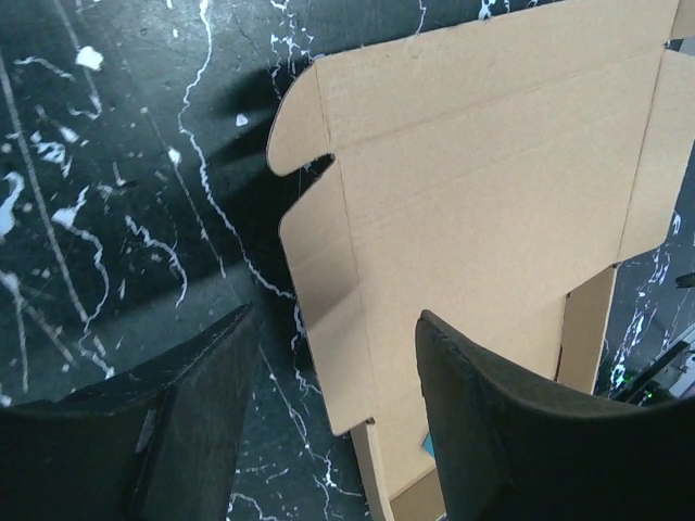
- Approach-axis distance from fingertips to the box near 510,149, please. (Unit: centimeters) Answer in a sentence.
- Projected onto the approach axis, the distance from the fingertips to the box near 510,149 comes to 7.2 centimeters.
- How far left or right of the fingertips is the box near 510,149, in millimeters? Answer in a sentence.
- The off-center distance of the box near 510,149 from the gripper centerline is 74 millimeters to the right.
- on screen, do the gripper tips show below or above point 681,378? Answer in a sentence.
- The gripper tips appear above point 681,378 in the photo.
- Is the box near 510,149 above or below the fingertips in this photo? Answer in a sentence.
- In the photo, the box near 510,149 is above the fingertips.
